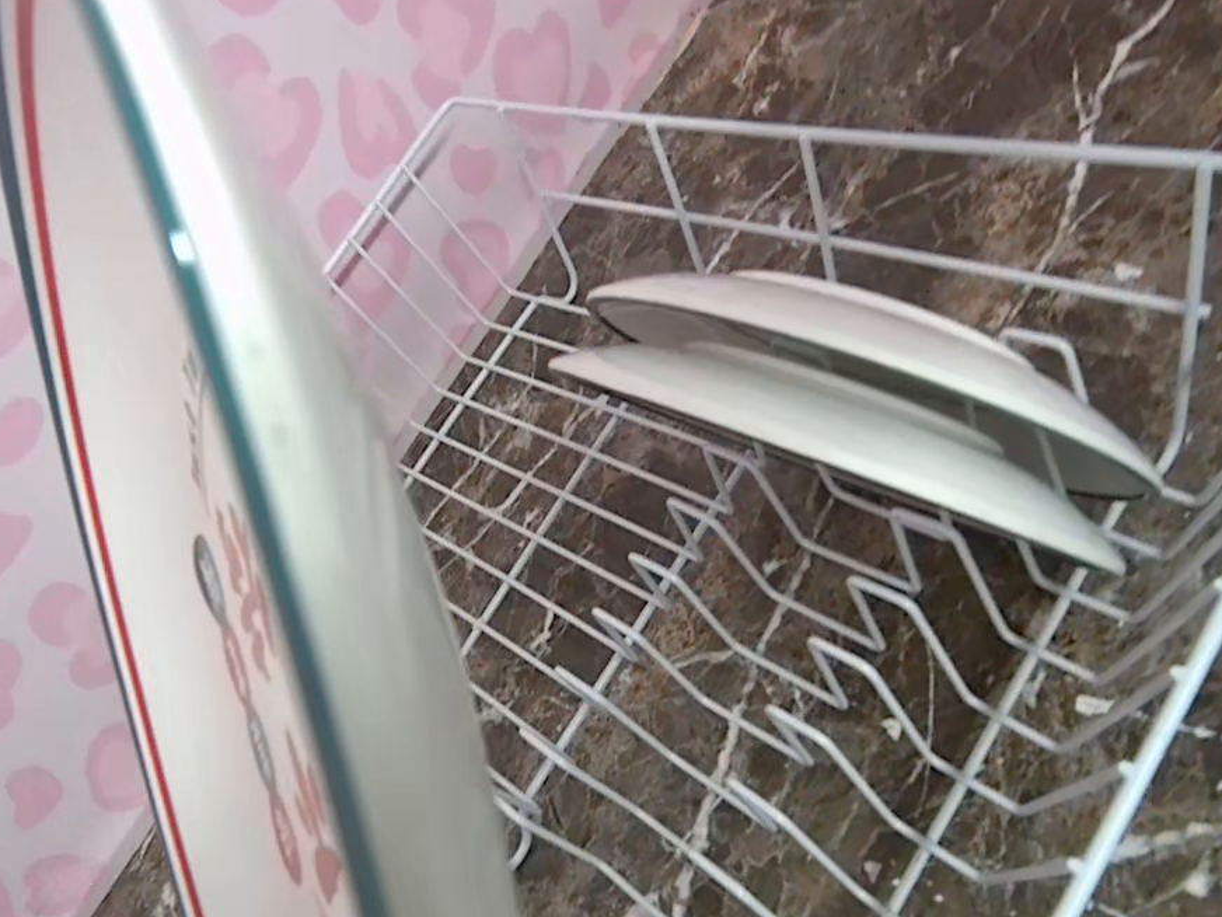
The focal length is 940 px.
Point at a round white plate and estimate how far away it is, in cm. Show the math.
Location: (743, 391)
Opposite edges: (619, 346), (1079, 512)
Span in the image = √((1079 - 619)² + (512 - 346)²) = 489 px
Physical span ≈ 13.4 cm
Distance from the camera = focal length · physical span / span in the image = 940 · 13.4 / 489 = 25.8 cm
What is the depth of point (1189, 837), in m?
0.307
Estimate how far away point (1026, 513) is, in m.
0.244
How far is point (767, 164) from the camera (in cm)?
56.2
